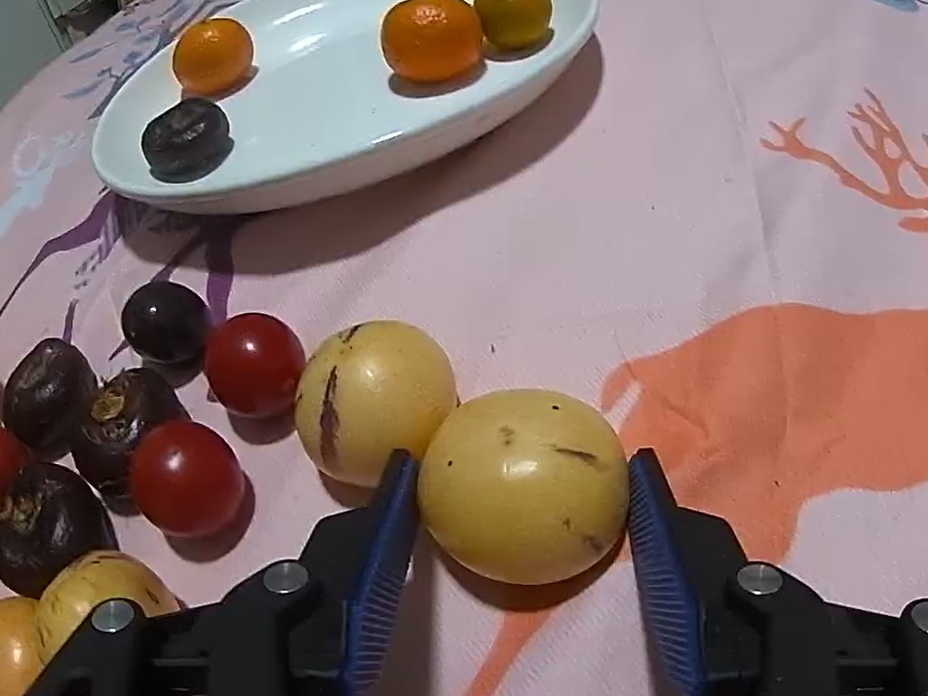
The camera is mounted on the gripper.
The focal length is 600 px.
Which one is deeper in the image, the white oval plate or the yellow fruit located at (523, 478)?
The white oval plate is the farther one.
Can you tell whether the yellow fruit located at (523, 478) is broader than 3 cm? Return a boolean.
true
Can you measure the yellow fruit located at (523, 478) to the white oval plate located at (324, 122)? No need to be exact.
Best guess: 20 cm.
